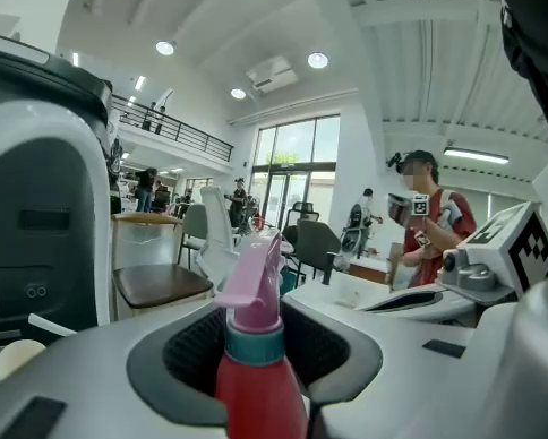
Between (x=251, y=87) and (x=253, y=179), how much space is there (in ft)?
10.874

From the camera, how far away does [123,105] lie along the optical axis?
10.868 ft

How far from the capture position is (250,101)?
576.7 cm

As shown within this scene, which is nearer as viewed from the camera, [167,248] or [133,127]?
[167,248]

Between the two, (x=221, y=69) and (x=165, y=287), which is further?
(x=221, y=69)

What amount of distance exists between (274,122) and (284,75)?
1.650m

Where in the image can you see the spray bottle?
[257,382]

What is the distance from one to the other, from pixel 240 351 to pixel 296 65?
19.630 ft

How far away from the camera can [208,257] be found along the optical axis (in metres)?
0.995

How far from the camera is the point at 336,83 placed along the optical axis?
4.170 m

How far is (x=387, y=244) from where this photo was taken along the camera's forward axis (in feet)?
12.395

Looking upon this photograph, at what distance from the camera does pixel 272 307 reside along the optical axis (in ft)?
0.261

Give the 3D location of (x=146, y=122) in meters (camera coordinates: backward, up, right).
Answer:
(-3.967, 3.025, -3.828)

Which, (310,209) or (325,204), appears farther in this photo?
(325,204)

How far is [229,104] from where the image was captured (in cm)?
582.8

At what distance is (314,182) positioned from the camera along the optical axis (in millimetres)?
5278

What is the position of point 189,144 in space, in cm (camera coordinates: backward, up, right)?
(-515.3, 262.4, -285.1)

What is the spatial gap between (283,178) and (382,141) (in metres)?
3.436
